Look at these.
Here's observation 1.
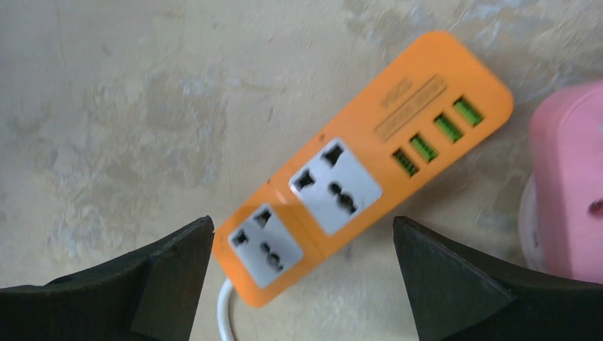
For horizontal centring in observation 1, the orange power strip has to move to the left.
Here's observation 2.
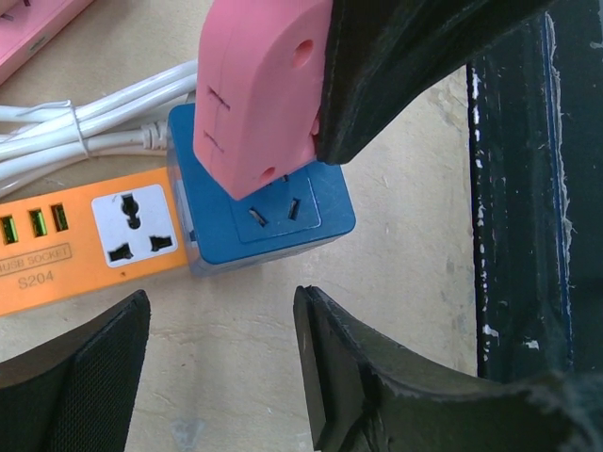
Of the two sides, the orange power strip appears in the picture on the left.
